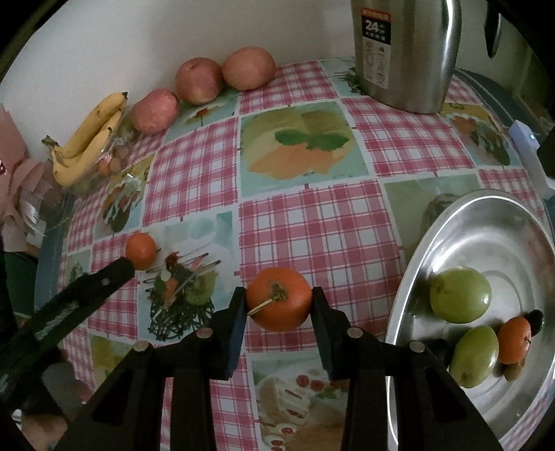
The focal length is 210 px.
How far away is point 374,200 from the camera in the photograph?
6.11 inches

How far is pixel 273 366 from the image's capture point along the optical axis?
0.440 ft

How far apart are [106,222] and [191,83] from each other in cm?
22.8

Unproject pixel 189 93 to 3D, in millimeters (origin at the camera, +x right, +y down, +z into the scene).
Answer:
(-124, -207, 234)

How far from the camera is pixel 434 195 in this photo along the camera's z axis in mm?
143

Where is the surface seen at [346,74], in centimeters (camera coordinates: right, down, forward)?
(9.6, -22.9, 21.9)

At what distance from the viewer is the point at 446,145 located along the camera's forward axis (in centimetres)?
15.2

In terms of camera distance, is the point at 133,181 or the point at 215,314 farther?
the point at 133,181

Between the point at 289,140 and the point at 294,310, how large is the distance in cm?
15.9

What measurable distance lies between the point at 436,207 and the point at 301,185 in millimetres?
119

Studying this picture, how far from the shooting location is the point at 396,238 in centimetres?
14.2

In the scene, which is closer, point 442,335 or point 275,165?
point 442,335

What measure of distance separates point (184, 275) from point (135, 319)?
81 millimetres

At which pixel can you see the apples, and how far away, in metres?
(197, 80), 0.218 metres

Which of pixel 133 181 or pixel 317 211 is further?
pixel 133 181

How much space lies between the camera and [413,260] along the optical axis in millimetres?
106

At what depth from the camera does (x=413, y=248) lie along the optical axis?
136 millimetres

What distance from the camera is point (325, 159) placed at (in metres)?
0.176
